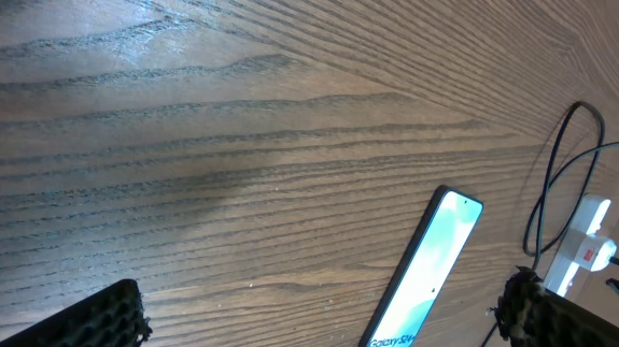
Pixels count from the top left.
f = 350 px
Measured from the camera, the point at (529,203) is 15.7 inches away.
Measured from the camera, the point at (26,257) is 5.0 inches away.
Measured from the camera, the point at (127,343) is 3.5 inches away.
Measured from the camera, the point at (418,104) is 8.7 inches away.
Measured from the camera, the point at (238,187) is 6.6 inches away.
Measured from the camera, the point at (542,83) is 12.2 inches away.
